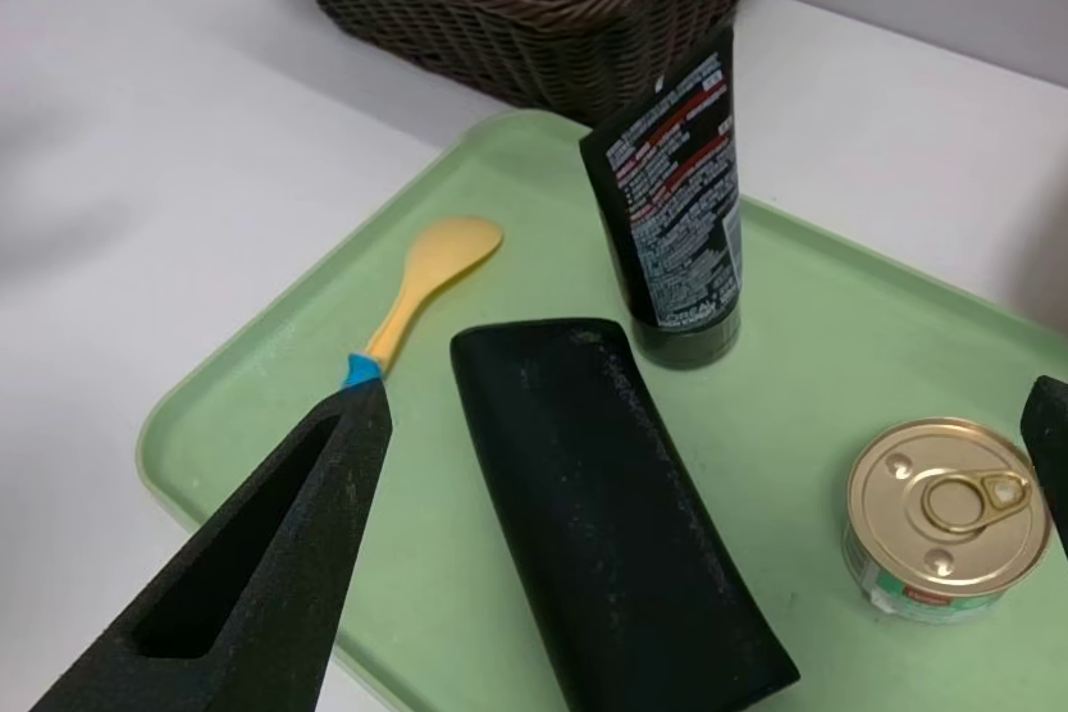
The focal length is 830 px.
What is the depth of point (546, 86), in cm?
41.7
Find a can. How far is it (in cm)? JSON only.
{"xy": [946, 535], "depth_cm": 27.3}
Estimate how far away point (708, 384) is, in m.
0.354
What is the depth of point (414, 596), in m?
0.317
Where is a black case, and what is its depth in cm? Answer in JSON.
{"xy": [661, 644], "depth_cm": 25.9}
